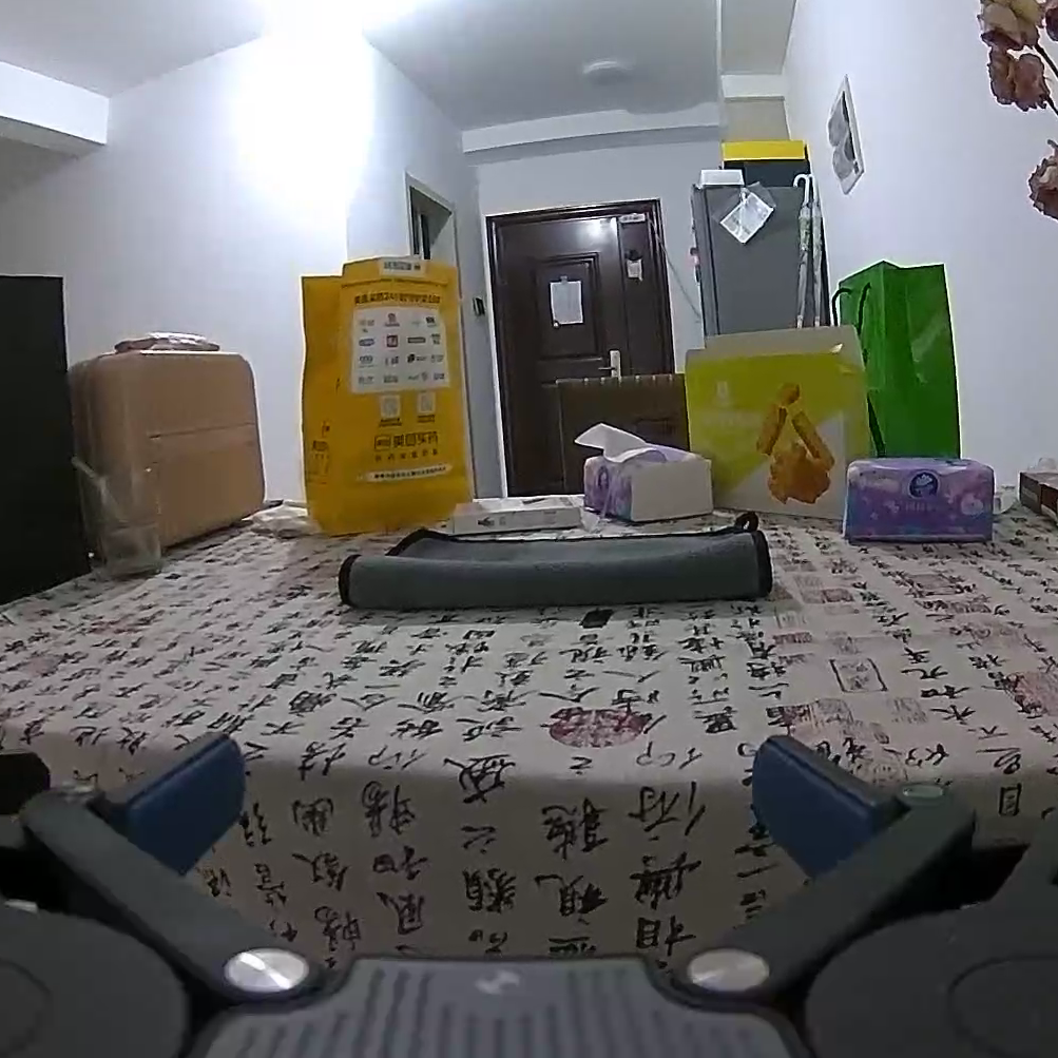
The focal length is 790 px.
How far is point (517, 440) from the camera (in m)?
5.247
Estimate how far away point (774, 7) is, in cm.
263.8
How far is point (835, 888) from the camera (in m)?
0.067
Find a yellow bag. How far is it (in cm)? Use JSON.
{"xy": [384, 364], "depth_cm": 83.6}
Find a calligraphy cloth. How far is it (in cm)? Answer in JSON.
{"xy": [460, 783], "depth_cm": 29.0}
